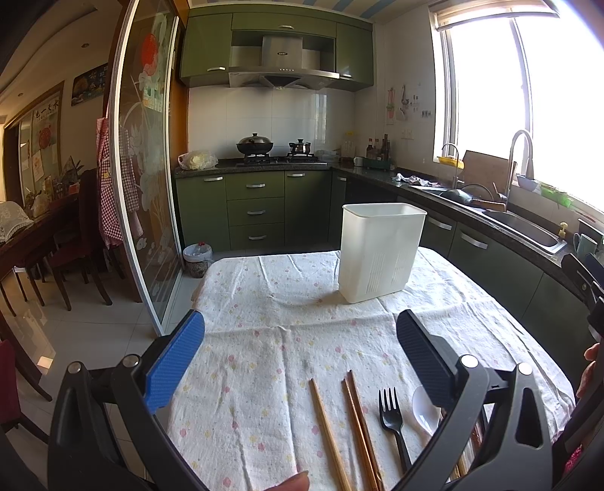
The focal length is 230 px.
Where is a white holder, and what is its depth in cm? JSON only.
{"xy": [379, 251], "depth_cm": 35.4}
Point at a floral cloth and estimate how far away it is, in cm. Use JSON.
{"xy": [264, 302], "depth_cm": 39.1}
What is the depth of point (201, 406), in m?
0.203
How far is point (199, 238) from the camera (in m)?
1.869
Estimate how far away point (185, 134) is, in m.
1.882
